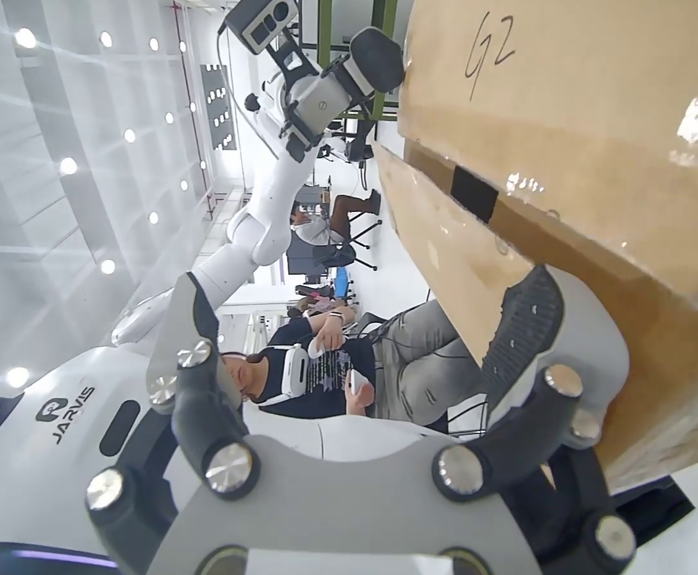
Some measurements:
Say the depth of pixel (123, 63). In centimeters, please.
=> about 437.9 cm
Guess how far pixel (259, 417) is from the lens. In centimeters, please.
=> about 48.8 cm
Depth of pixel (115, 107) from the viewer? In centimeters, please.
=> about 434.7 cm
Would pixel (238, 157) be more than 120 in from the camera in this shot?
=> yes
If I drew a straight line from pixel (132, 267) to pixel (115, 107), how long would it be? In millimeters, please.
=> about 2486 mm
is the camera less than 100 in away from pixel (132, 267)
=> no
